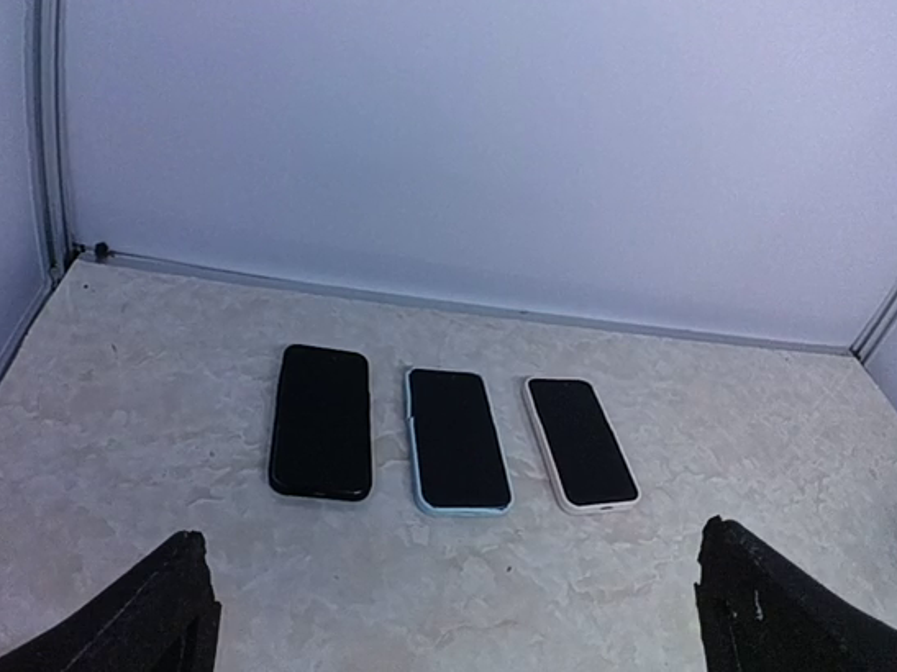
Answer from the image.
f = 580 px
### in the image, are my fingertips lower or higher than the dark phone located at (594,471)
lower

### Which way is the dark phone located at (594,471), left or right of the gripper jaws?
right

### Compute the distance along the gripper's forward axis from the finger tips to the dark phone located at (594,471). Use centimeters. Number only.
28.1

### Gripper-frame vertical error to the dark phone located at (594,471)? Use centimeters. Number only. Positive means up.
-26.2

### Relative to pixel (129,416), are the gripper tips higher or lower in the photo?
lower

